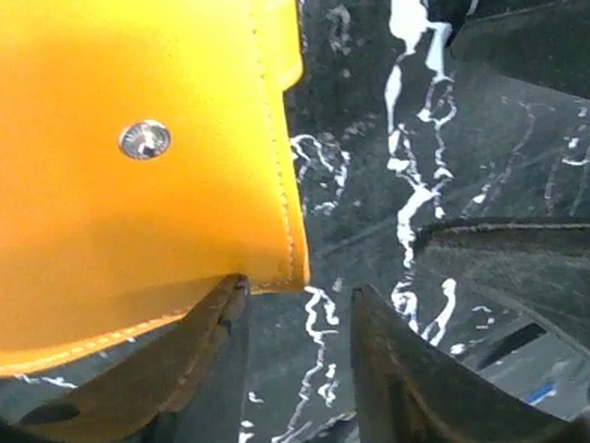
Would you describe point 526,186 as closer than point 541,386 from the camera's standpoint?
Yes

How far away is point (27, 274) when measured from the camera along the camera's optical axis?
0.129 metres

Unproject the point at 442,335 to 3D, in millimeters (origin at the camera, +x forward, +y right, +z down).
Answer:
(278, 63, 49)

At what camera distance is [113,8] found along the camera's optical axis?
9.6 centimetres

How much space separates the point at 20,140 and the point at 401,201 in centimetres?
12.7

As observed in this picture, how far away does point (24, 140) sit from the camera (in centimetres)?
10.8

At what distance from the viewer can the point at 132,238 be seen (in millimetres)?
129

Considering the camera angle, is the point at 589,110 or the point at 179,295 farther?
the point at 589,110

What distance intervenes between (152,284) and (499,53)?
0.106m

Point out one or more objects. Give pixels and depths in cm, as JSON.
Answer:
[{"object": "metal stud", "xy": [144, 138], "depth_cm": 11.3}]

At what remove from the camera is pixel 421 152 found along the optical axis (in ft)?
0.646

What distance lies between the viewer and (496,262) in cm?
13.3

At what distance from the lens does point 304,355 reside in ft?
0.764

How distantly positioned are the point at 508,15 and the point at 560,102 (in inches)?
2.84

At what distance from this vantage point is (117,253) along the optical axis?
0.131 metres

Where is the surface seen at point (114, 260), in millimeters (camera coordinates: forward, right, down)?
(132, -36, 8)

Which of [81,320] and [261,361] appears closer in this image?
[81,320]
